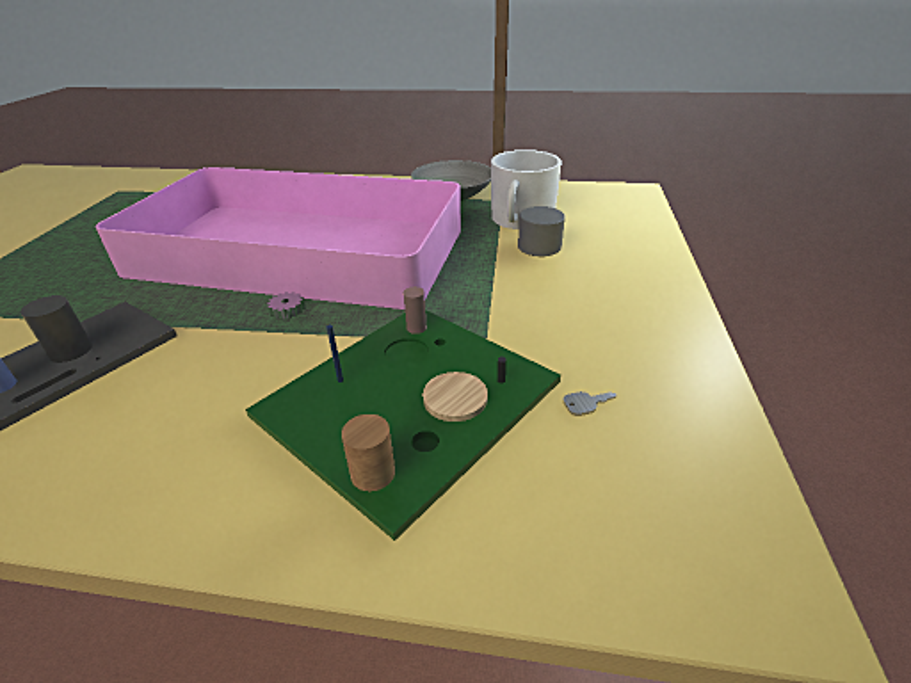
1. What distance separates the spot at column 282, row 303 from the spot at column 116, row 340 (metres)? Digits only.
0.163
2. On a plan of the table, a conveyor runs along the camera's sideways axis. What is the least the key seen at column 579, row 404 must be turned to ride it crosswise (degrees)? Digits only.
75
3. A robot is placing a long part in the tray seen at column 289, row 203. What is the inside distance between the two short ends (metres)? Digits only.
0.395
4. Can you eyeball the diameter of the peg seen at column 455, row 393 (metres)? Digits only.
0.055
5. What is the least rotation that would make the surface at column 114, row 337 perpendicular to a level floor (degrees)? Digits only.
90
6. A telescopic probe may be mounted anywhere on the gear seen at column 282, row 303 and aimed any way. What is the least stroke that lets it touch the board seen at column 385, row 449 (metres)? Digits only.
0.097
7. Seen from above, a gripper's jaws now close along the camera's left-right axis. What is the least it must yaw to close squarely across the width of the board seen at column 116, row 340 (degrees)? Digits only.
36
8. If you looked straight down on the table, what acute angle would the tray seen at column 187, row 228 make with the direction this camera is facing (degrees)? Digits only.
76
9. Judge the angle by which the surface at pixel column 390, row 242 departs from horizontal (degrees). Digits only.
0
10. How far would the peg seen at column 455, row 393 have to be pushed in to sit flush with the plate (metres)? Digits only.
0.006
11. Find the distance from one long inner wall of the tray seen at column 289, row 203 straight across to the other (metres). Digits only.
0.219
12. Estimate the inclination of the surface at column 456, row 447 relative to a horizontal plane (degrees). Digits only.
0
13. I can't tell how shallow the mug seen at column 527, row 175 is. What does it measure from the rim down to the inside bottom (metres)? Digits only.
0.073
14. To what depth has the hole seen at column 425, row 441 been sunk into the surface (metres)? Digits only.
0.008
